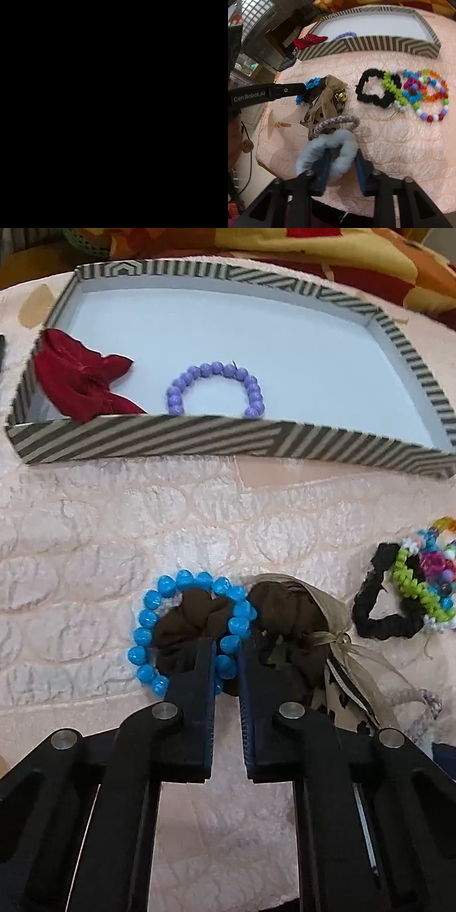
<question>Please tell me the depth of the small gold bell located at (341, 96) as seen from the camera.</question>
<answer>0.147 m</answer>
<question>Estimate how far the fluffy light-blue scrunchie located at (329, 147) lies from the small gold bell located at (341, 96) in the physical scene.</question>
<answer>0.073 m</answer>
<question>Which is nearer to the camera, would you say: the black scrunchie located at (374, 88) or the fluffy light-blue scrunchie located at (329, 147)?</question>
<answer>the fluffy light-blue scrunchie</answer>
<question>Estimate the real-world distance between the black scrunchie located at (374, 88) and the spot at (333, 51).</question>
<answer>0.128 m</answer>
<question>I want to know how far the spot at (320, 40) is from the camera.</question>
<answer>0.244 m</answer>
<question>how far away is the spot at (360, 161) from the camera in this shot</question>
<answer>0.090 m</answer>
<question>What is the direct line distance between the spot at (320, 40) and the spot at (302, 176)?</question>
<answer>0.310 m</answer>
